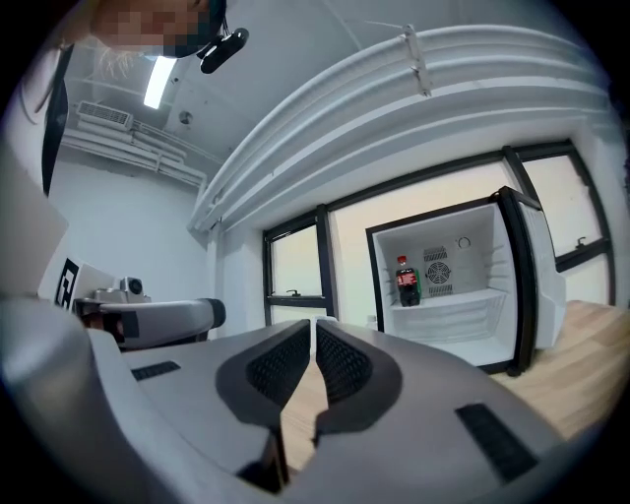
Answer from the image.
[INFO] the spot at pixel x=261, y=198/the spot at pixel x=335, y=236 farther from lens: the spot at pixel x=261, y=198
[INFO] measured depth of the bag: not visible
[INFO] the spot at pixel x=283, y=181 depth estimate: 1.34 m
